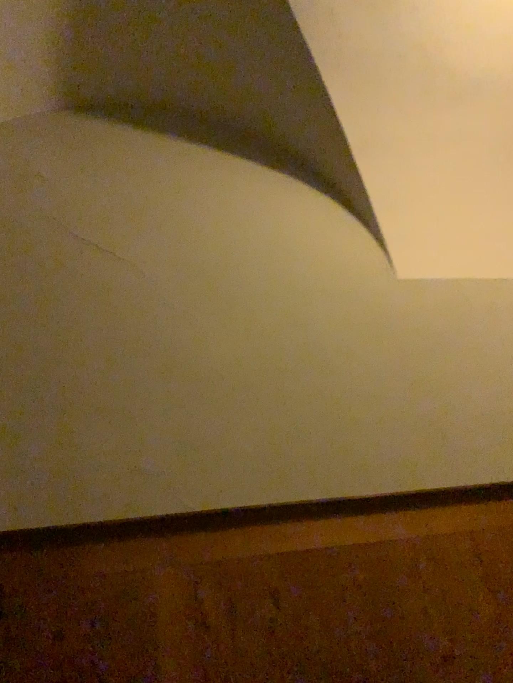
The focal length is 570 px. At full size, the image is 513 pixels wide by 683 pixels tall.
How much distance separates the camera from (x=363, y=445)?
2428mm

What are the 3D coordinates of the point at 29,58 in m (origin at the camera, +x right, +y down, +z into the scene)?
(-1.15, -1.40, 2.90)

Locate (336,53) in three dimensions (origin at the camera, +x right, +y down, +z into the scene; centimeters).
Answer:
(42, -144, 292)

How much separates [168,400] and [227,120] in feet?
5.82

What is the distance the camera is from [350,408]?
2.51 metres

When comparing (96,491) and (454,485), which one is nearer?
(96,491)

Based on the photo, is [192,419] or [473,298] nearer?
[192,419]

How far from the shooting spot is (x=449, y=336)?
282cm

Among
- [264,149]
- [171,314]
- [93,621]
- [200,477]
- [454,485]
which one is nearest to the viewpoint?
[93,621]

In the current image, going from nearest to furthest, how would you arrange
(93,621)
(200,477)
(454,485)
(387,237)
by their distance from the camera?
1. (93,621)
2. (200,477)
3. (454,485)
4. (387,237)

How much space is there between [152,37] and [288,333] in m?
1.74

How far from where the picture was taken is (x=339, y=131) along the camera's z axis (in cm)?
306

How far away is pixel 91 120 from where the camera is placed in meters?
3.19

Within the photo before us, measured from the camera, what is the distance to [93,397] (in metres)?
2.33

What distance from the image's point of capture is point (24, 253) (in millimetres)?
2627

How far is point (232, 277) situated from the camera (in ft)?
9.11

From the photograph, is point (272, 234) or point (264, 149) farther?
point (264, 149)

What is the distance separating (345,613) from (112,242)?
189cm

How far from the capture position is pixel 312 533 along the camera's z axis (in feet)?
7.10

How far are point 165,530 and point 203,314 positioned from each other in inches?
38.8

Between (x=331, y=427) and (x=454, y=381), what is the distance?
677 mm

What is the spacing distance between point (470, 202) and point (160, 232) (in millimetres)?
1740

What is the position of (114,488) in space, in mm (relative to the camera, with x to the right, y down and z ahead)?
(-527, 578, 2150)
